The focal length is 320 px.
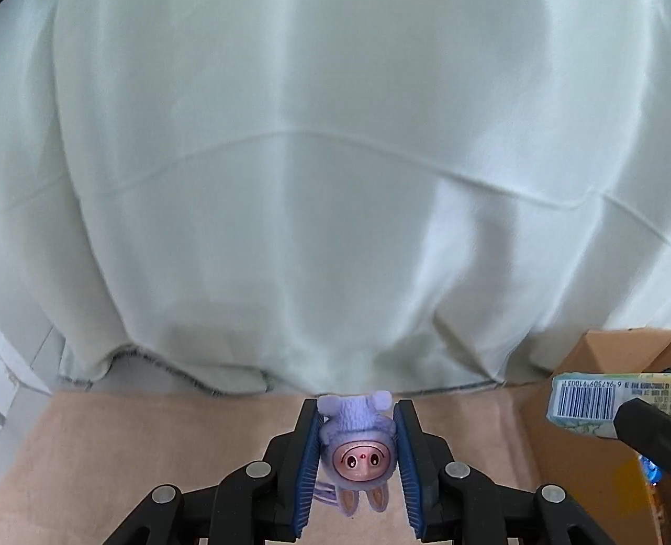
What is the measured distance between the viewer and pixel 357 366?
1.141 feet

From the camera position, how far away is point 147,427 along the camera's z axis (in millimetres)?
288

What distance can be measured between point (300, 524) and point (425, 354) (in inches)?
12.13

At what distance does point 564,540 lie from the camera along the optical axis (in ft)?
0.117

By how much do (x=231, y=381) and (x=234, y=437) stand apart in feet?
0.198

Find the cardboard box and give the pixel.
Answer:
(609,356)

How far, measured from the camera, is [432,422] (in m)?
0.311

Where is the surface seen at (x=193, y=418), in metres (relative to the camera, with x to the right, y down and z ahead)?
(-0.159, 0.154, 0.302)

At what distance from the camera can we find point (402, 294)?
273 mm

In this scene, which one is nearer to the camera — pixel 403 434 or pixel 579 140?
pixel 403 434

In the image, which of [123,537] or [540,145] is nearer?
[123,537]

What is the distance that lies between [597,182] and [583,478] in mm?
283

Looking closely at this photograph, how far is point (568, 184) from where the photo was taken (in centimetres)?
22.4

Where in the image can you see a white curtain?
(353,194)

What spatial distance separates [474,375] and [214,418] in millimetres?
318

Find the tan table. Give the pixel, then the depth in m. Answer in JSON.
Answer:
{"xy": [143, 482], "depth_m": 0.236}

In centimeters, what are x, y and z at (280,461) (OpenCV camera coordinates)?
(-1.6, 5.2, 7.8)

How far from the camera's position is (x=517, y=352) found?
14.44 inches

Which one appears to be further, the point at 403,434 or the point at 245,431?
the point at 245,431

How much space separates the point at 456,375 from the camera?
359 millimetres
